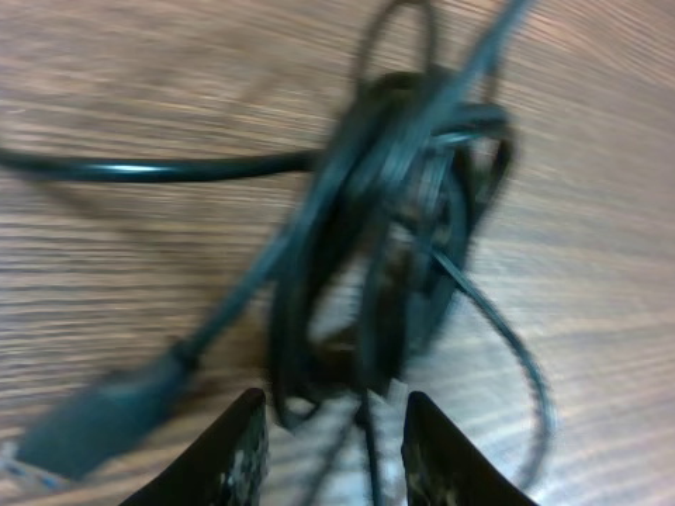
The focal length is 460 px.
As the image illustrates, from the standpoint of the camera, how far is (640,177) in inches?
8.86

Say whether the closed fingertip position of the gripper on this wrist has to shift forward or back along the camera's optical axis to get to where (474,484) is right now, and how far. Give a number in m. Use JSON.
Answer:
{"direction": "back", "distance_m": 0.036}

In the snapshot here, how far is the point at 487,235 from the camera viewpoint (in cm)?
16.7

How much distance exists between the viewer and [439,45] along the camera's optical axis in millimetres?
168

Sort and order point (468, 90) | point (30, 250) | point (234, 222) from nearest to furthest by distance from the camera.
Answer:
point (30, 250)
point (234, 222)
point (468, 90)

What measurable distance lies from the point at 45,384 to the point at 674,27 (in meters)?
0.35

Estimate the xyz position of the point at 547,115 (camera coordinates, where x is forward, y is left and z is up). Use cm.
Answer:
(19.5, -9.1, 5.9)

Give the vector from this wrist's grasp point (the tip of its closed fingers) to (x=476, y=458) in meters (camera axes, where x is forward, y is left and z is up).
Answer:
(-0.030, -0.020, 0.004)

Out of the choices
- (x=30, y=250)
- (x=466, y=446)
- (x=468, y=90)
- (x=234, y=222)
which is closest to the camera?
(x=466, y=446)

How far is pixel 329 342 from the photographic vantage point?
0.422ft

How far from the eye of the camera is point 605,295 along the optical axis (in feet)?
0.65

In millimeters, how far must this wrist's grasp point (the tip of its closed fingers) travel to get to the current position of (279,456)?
35

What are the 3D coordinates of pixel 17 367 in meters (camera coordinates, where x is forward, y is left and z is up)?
(0.096, 0.067, -0.024)

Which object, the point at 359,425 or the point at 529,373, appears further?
the point at 529,373

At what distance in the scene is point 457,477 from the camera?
0.06 m

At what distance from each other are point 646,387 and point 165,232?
0.22m

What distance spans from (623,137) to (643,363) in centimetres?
10.9

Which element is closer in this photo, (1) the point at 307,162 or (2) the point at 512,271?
(1) the point at 307,162

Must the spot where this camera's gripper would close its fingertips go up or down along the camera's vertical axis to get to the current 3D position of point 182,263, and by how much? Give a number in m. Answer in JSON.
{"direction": "up", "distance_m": 0.031}

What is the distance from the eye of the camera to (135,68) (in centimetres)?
11.5

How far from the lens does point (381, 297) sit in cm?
13.1

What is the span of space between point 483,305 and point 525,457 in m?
0.06

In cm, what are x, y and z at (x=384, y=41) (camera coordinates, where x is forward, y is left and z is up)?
(15.6, -1.6, 7.3)

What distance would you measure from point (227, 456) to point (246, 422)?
1.1cm

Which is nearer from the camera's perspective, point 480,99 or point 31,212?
point 31,212

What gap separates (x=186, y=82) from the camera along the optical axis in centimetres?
12.1

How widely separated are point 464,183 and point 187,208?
7.7 cm
